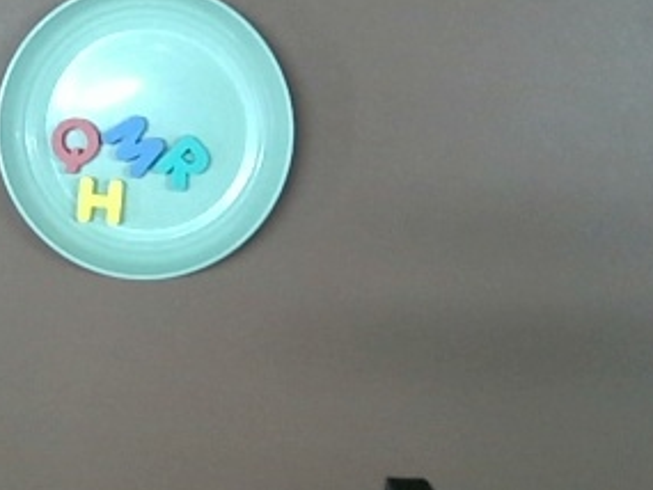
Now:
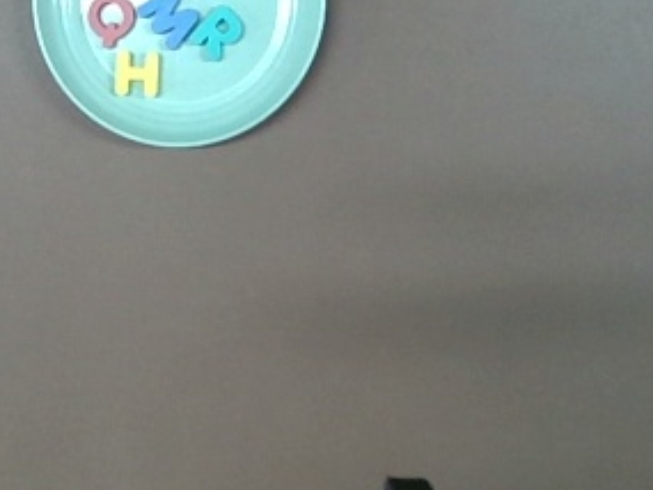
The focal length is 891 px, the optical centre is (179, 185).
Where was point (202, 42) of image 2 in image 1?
[168, 171]
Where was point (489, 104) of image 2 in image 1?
[459, 242]
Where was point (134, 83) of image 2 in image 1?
[96, 210]
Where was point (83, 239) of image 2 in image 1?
[41, 365]
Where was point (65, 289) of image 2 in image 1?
[20, 416]
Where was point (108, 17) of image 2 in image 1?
[73, 142]
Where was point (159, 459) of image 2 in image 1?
out of view
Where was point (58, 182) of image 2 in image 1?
[17, 306]
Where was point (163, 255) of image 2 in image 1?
[122, 385]
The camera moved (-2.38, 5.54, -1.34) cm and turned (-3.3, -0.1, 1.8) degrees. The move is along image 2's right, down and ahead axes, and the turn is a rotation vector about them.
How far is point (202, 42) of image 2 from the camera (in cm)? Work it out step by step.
Match in image 1: (168, 171)
Lens distortion: small
Without the rotation = (168, 171) rotated by (3.3, 0.1, -1.8) degrees = (168, 120)
Shift in y = 120 − 42 = 78 px
Pixels from centre = 120 − 185 = -65 px
Depth = (focal length × move down − pixels from centre × move ahead) / shift = (891 × 5.54 − (-65) × (-1.34)) / 78 = (4936.14 − 87.1) / 78 = 4849.04 / 78 = 62.2 cm
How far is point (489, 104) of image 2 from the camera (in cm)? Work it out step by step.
Match in image 1: (459, 242)
Lens distortion: small
Without the rotation = (459, 242) rotated by (3.3, 0.1, -1.8) degrees = (461, 182)
Shift in y = 182 − 104 = 78 px
Pixels from centre = 182 − 185 = -3 px
Depth = (focal length × move down − pixels from centre × move ahead) / shift = (891 × 5.54 − (-3) × (-1.34)) / 78 = (4936.14 − 4.02) / 78 = 4932.12 / 78 = 63.2 cm
